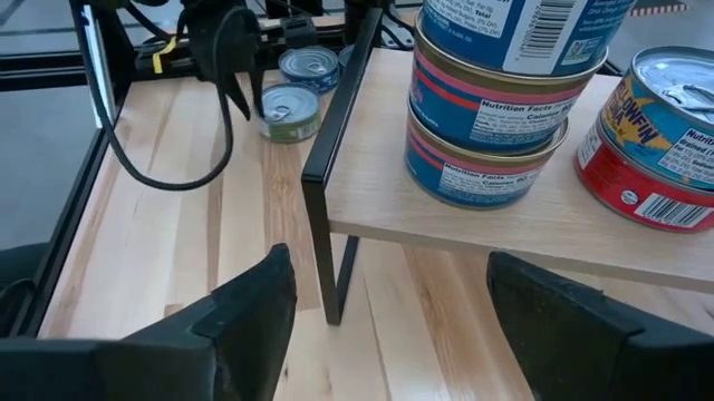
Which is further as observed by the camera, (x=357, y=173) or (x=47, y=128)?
(x=47, y=128)

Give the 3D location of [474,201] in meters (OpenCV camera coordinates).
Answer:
(0.063, -0.001, 0.200)

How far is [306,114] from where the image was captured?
446 mm

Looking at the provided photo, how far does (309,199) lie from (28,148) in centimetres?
45.5

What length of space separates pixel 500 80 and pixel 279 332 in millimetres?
129

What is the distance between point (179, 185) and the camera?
1.293 ft

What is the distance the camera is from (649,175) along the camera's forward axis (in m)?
0.177

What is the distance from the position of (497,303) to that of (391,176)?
12.9 cm

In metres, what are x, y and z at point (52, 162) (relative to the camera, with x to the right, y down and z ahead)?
(-0.361, -0.047, 0.420)

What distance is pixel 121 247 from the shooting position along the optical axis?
35.1cm

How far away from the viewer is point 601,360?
62 mm

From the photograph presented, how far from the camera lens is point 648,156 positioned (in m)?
0.173

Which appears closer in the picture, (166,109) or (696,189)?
(696,189)

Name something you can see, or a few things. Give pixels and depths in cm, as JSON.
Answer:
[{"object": "shelf", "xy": [469, 223], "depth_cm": 19.7}, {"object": "red-labelled tin", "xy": [638, 194], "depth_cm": 18.5}]

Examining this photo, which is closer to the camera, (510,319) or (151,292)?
(510,319)

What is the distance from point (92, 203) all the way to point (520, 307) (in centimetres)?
44.4

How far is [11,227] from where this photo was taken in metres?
0.360

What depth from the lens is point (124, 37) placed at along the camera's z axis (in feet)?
1.656
